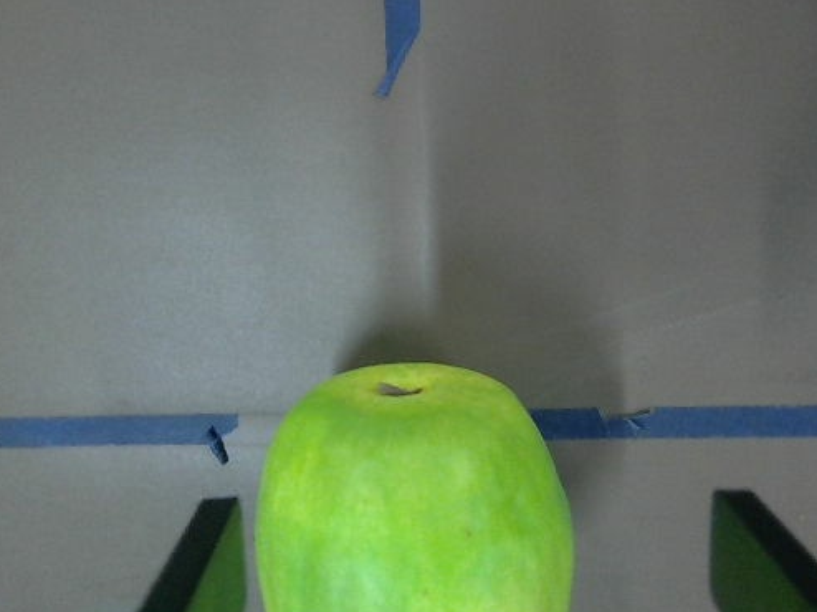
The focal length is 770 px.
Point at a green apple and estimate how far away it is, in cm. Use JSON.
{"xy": [414, 508], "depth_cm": 16.5}
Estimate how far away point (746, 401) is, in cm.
22.5
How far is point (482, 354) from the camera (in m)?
0.228
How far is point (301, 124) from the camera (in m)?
0.221
